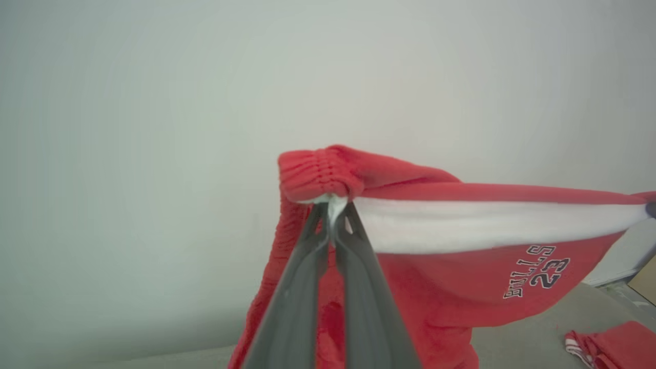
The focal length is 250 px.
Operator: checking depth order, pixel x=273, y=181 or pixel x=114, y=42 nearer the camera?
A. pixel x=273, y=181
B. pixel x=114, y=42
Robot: B
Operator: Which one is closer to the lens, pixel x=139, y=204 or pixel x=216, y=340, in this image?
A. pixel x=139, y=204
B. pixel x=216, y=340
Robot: A
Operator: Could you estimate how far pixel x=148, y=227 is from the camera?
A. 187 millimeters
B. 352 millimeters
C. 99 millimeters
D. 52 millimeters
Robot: B
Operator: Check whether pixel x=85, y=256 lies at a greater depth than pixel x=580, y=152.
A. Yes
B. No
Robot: B
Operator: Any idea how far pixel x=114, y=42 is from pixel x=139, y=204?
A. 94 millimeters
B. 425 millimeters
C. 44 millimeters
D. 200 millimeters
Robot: D
